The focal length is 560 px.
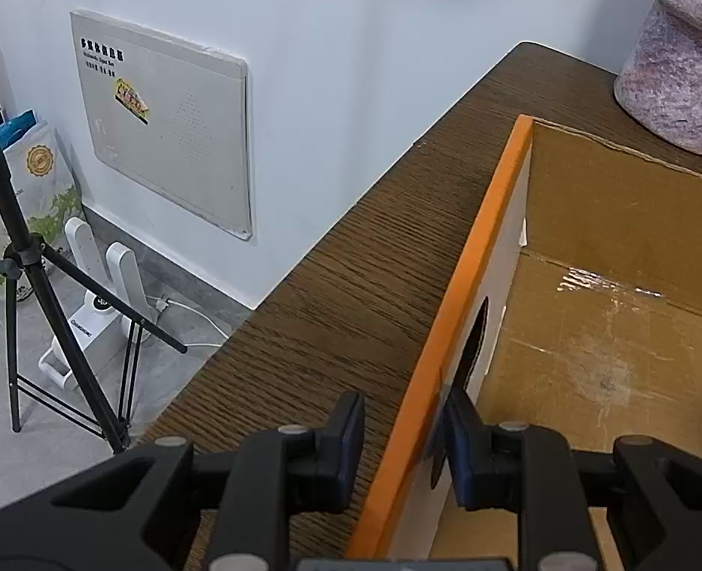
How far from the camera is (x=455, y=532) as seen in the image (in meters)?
0.170

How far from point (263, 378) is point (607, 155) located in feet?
0.541

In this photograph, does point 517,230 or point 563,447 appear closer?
point 563,447

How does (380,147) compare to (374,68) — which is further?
(380,147)

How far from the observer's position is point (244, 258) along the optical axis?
0.975 m

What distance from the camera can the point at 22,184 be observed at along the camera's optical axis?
1031 millimetres

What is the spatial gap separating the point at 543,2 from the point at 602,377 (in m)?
0.384

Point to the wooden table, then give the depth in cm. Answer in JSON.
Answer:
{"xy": [347, 291], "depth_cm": 23.9}

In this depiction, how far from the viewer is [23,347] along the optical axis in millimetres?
1065

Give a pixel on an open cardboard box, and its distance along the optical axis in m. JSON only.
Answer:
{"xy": [672, 306], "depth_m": 0.242}

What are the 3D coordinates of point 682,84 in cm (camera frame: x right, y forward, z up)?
(22.9, 32.4, 14.0)

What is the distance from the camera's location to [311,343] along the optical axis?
0.221 m

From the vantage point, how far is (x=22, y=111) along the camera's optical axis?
3.790ft

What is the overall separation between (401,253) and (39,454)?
3.168 feet

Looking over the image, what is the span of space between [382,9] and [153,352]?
0.821m

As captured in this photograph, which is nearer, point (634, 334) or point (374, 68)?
point (634, 334)

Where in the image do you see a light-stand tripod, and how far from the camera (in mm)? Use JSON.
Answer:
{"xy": [25, 260], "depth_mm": 589}

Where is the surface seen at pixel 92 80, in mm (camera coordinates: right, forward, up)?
(-477, 895, 362)

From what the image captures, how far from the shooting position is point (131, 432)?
0.991m

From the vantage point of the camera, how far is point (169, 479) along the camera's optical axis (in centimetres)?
8.1
